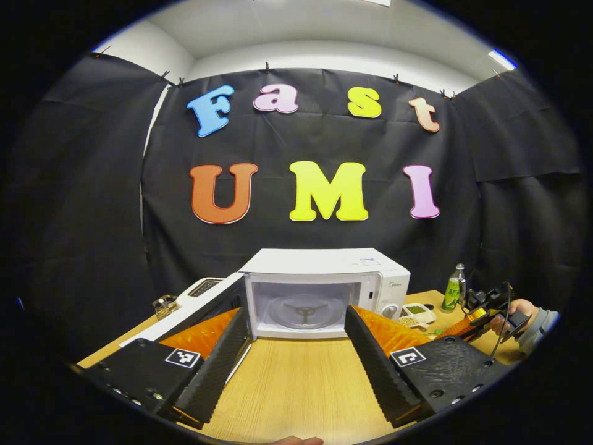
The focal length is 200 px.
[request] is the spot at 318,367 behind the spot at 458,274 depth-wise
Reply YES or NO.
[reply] NO
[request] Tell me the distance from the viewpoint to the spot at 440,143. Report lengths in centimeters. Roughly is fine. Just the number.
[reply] 77
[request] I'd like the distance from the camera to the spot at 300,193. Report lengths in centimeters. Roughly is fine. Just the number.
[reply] 84
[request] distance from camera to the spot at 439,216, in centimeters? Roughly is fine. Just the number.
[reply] 79
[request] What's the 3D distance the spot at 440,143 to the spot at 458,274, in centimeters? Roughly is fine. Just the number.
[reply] 78
